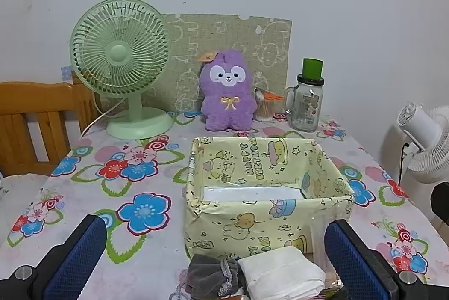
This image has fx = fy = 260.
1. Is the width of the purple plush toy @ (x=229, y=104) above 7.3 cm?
yep
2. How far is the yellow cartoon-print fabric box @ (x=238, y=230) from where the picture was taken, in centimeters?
28 cm
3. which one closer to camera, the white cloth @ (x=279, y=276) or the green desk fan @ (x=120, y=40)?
the white cloth
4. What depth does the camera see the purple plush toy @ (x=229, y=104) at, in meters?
0.63 m
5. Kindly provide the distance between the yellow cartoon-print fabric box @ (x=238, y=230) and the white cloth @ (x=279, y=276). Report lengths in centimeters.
7 cm
